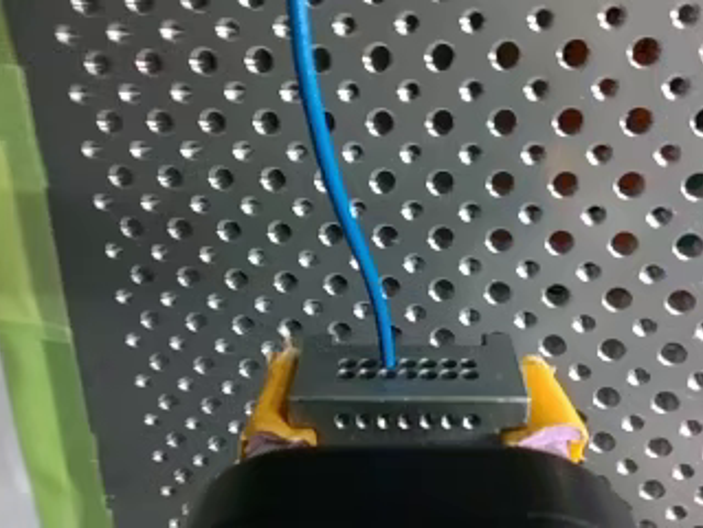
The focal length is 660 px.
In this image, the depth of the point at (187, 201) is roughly 10 inches.
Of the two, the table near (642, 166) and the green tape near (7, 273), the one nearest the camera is the table.
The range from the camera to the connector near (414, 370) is 5 inches.
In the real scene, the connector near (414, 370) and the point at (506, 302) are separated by 5 inches, point to point.
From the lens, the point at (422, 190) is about 9 inches away.
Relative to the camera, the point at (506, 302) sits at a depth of 9 inches.
